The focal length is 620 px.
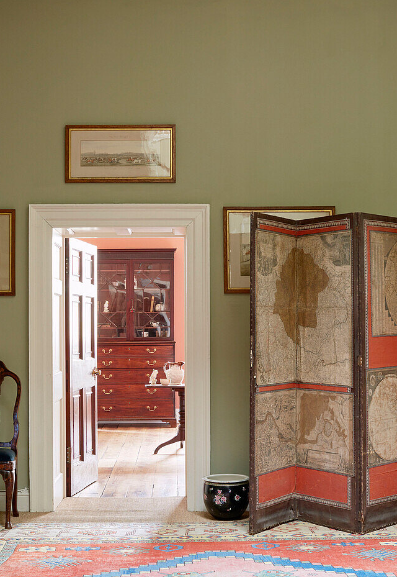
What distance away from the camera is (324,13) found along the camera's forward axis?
204 inches

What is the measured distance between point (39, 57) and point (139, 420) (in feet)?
19.0

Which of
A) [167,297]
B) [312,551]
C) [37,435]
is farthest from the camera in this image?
[167,297]

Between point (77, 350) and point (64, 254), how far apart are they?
2.92ft

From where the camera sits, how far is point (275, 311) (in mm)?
4529

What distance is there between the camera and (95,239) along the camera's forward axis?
399 inches

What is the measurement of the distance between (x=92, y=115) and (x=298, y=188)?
180 centimetres

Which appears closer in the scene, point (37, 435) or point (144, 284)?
point (37, 435)

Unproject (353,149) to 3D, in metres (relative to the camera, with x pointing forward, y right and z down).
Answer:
(5.18, 1.29, -1.15)

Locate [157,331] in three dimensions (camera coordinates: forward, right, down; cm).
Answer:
(969, -64, 66)

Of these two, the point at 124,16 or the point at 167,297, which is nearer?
the point at 124,16

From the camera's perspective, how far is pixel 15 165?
16.7ft

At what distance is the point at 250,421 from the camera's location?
14.5 ft

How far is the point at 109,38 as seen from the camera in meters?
5.15

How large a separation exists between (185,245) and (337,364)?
158 cm

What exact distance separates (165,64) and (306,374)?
275 centimetres

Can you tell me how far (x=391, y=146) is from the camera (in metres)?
5.20

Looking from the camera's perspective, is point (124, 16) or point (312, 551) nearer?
point (312, 551)

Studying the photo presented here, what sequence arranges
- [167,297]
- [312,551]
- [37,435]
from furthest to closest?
[167,297] > [37,435] > [312,551]

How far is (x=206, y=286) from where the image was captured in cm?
509

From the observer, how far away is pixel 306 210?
5103 millimetres

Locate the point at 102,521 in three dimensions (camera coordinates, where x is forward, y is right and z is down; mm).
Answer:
(4769, -733, 1780)

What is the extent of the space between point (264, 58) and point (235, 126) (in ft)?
2.01
